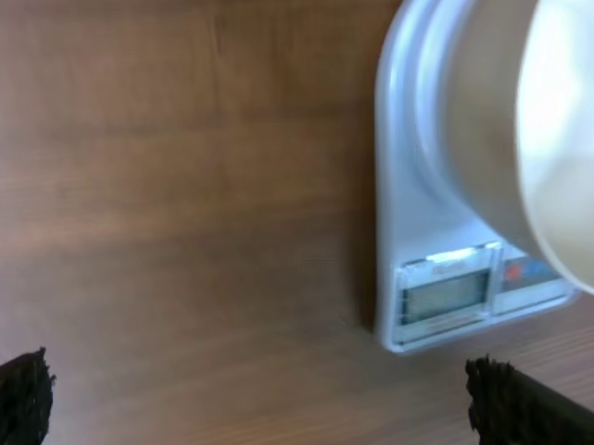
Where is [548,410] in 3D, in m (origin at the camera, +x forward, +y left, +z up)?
(0.076, -0.041, -0.031)

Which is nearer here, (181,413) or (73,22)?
(73,22)

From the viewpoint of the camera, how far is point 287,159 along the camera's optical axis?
23.3 centimetres

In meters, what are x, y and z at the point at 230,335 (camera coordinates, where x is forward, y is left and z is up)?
(0.244, 0.037, -0.062)

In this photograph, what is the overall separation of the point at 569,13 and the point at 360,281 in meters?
0.173

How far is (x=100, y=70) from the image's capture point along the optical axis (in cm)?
19.2

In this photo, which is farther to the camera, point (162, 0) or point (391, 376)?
point (391, 376)

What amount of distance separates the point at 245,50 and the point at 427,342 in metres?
0.197

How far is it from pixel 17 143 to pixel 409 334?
8.94 inches

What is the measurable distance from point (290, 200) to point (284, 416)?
0.132m

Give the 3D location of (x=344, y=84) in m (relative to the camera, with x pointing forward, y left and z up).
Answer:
(0.236, -0.024, 0.072)

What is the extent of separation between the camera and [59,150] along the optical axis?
0.193 metres

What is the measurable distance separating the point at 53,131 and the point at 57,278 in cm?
6.8

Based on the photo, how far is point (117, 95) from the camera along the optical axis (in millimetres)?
196

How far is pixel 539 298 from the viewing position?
30.5 centimetres

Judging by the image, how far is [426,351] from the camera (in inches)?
11.83

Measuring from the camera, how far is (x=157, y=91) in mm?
202

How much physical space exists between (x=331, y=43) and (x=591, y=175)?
160 mm

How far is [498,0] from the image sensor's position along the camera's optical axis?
164mm

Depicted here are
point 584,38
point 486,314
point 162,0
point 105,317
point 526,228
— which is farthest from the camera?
point 486,314

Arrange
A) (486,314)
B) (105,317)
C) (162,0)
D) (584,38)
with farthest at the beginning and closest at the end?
(486,314)
(584,38)
(105,317)
(162,0)

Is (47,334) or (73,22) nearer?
(73,22)

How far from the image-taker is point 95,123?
0.196 meters
